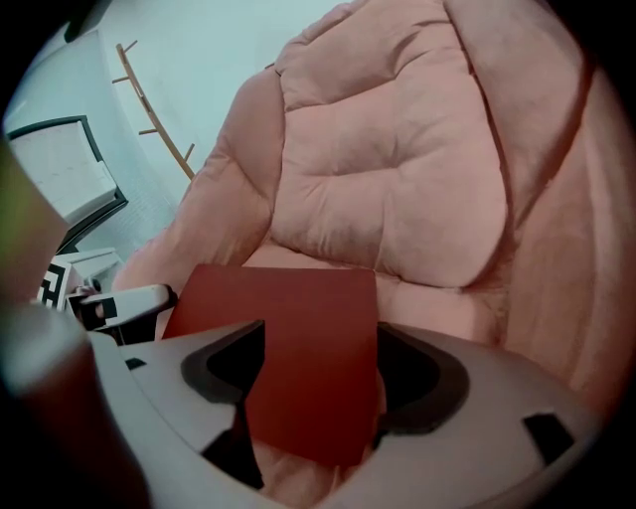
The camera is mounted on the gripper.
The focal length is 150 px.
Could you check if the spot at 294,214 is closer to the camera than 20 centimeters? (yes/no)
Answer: No.
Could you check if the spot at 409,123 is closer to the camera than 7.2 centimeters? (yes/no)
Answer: No.
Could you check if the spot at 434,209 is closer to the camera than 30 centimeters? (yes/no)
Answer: Yes.
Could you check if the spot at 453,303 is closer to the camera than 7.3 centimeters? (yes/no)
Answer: No.
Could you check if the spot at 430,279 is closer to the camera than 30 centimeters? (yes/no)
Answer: Yes.
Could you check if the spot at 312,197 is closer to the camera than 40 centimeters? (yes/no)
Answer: Yes.
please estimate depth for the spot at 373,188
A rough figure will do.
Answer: 18 centimeters.
